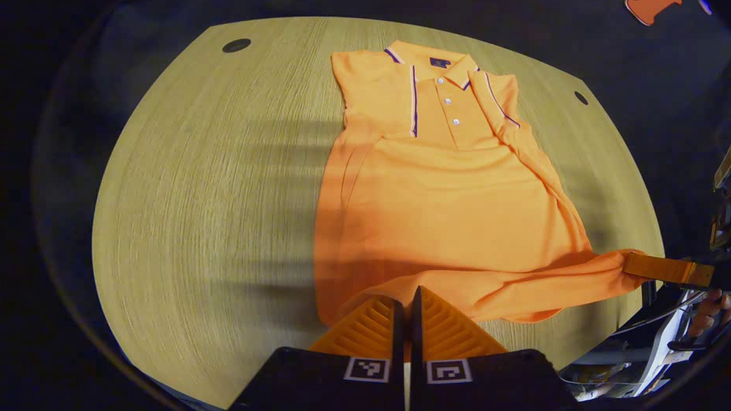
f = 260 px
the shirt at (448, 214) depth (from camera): 25.8cm
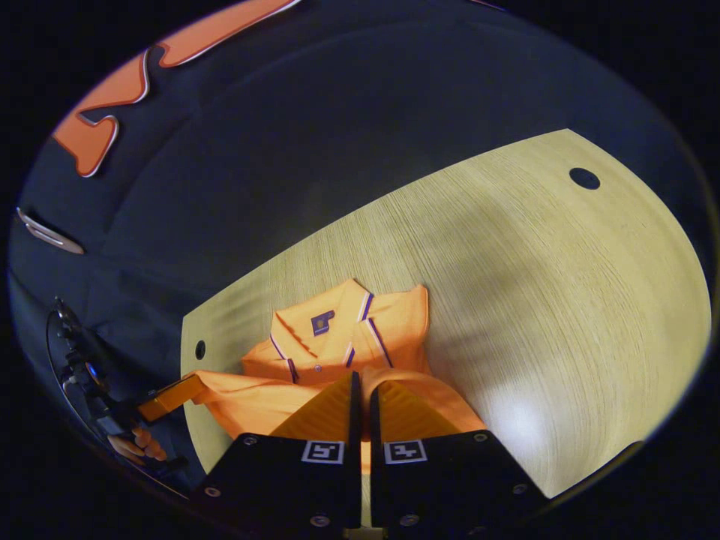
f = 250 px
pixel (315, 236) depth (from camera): 42.5cm
